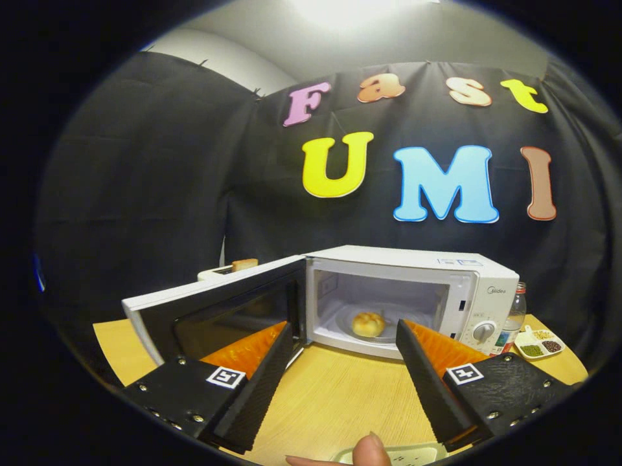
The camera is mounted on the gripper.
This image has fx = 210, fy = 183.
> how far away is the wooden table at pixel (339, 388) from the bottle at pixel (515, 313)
13 in
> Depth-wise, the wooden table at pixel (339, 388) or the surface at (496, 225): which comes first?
The wooden table at pixel (339, 388)
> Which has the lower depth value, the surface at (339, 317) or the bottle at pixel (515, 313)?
The bottle at pixel (515, 313)
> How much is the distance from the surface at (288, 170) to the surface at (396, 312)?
30 in
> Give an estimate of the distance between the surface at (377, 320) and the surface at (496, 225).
20 in
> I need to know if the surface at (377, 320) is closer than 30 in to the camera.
Yes
